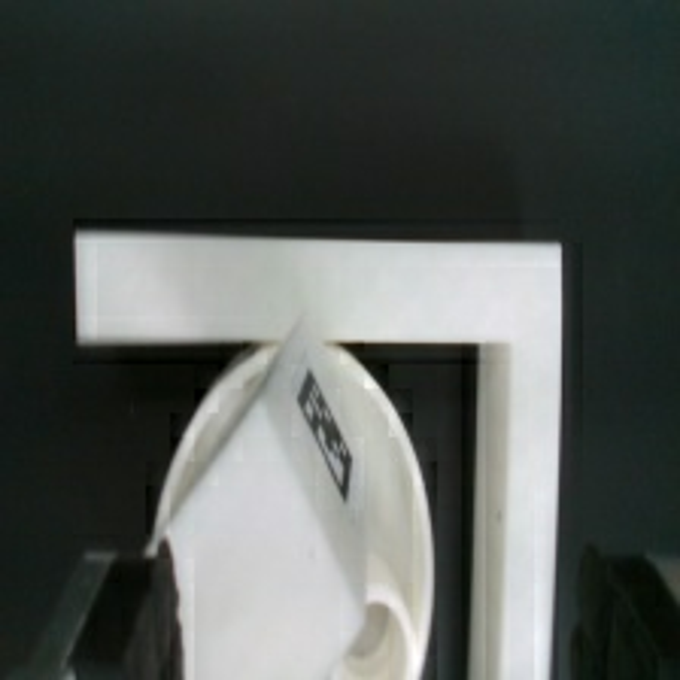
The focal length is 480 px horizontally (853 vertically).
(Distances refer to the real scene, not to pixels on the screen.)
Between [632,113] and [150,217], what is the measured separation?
0.207 m

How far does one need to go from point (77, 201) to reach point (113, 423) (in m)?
0.050

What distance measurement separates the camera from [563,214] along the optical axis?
0.688ft

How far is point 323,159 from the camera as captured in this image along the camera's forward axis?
0.644 ft

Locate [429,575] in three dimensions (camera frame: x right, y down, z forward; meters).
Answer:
(0.031, 0.049, 0.175)

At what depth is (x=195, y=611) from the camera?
9.9 centimetres

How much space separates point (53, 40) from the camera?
0.182m

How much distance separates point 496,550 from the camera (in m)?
0.186

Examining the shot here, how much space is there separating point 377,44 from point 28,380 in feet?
0.514

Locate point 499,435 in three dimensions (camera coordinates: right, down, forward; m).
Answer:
(0.060, 0.022, 0.185)

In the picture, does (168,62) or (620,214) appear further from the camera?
(620,214)

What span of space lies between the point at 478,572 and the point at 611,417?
0.243 ft

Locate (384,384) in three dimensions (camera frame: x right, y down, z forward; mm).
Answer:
(17, 12, 202)

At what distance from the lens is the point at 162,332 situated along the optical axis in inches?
6.35

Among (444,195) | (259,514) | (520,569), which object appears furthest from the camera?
(444,195)

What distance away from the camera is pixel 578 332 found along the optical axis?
0.213 m

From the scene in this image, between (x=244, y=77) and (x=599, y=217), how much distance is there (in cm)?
15.6

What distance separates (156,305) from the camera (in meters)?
0.160

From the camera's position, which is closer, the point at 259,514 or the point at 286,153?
the point at 259,514

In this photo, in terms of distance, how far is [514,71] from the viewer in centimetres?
20.5

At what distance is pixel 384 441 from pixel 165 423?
8.8 cm

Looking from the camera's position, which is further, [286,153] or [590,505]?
[590,505]

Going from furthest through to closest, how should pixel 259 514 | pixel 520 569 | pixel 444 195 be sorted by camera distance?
1. pixel 444 195
2. pixel 520 569
3. pixel 259 514
